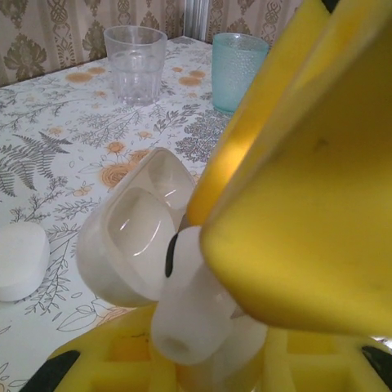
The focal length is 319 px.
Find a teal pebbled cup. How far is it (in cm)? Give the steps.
Pixel: (236, 69)
Endpoints: (224, 111), (243, 34)
Span in the image = sqrt((243 - 224)^2 + (111 - 34)^2) = 79 px
Real span: about 11.3 cm
Depth = focal length * real span / span in the image = 319 * 11.3 / 79 = 45.6 cm
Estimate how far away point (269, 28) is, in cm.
70.0
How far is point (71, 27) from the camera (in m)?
0.525
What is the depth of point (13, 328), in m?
0.211
